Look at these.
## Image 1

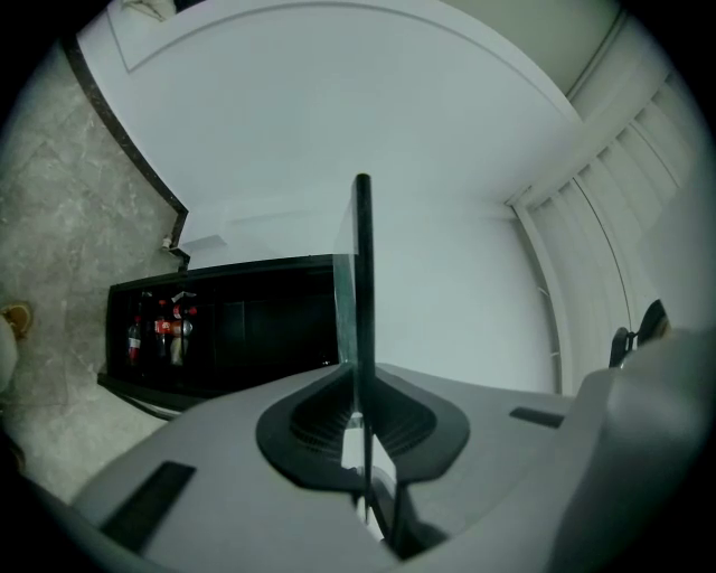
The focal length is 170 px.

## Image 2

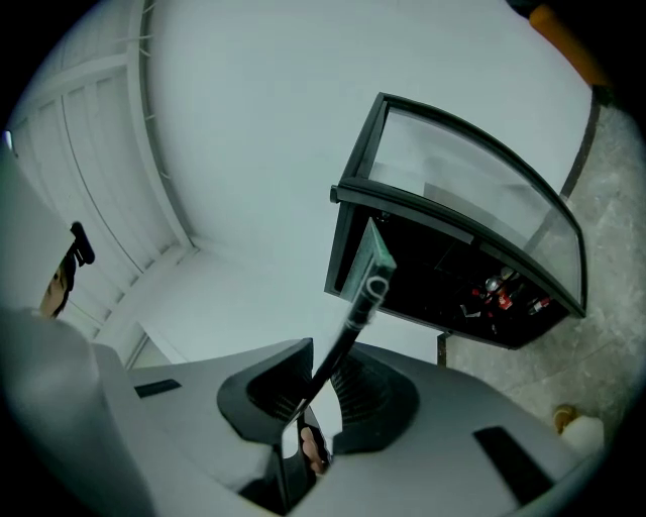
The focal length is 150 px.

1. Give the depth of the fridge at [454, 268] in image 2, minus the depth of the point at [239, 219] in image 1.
-0.271 meters
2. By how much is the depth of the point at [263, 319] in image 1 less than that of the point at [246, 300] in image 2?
0.438 meters
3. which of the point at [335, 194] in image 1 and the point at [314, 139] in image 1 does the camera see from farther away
the point at [335, 194] in image 1
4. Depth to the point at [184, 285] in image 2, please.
roughly 1.133 meters
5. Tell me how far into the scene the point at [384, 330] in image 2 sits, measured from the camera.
roughly 1.036 meters
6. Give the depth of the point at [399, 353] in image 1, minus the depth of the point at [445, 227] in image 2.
0.557 meters
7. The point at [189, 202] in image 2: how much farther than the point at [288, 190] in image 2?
roughly 0.342 meters
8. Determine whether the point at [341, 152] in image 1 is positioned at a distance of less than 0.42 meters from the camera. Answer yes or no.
no
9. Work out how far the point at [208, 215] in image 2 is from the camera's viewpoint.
roughly 1.089 meters
